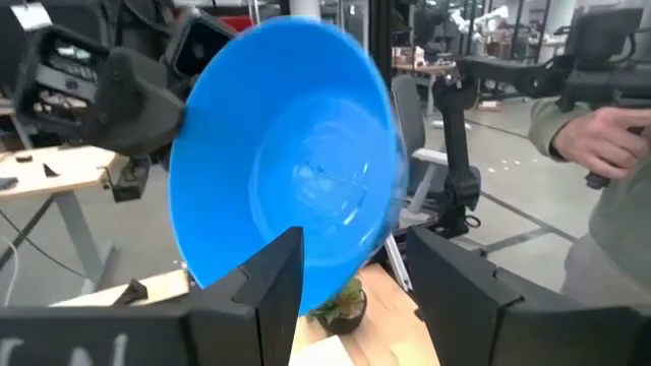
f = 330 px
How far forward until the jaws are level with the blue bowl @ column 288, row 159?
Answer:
7.3 centimeters
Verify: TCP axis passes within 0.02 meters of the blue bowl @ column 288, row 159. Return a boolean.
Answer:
false
